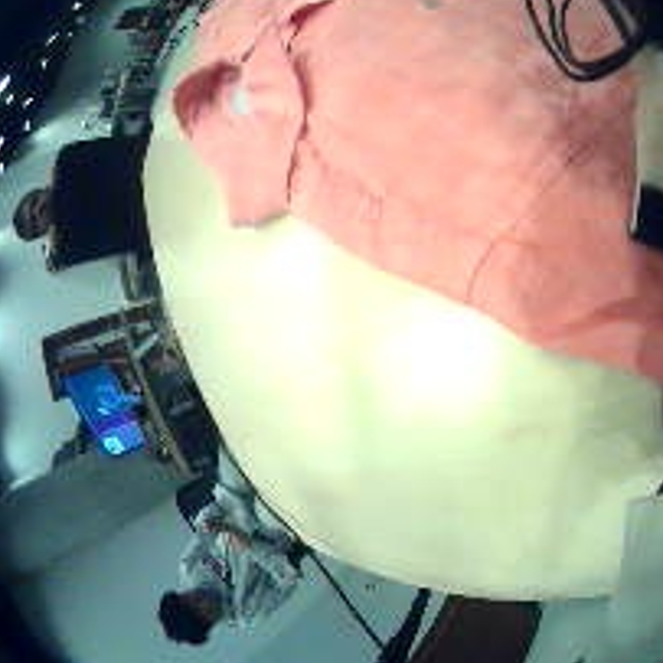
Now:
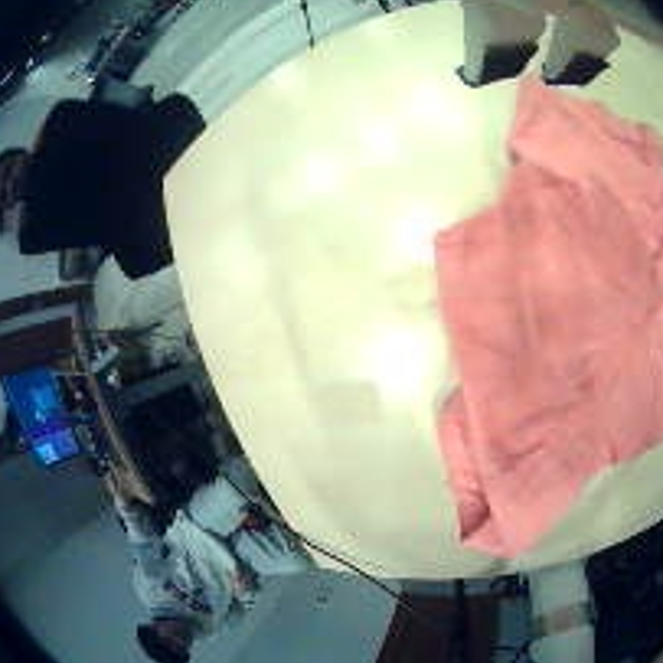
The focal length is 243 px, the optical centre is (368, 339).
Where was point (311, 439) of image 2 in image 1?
[212, 354]
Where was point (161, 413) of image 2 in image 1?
hidden
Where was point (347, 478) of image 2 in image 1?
[243, 401]
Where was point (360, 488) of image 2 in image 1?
[254, 415]
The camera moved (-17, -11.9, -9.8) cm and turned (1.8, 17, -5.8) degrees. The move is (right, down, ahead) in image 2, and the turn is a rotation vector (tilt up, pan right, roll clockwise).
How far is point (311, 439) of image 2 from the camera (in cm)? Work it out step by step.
Same point in image 1: (212, 354)
Lens distortion: too large to triangulate
Estimated depth ≈ 28.1 cm
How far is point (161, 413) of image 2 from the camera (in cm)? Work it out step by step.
Same point in image 1: hidden, so can't triangulate
Estimated depth ≈ 148.9 cm
